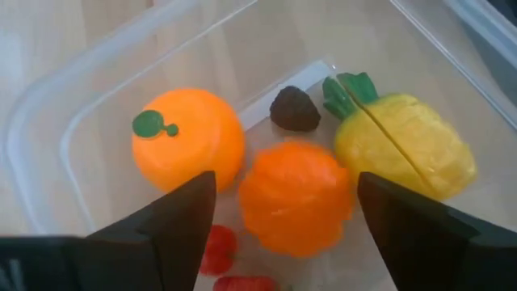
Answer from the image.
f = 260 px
The remaining forward travel before the fingers are even with the green leaf is 10 millimeters.
With respect to the gripper tips, the lateral displacement of the ridged orange fruit is 5 millimeters to the right.
The left/right displacement of the yellow pineapple relative to the tool tip is 49 millimeters to the right.
In my own camera frame, to point at the yellow pineapple I have to go up.
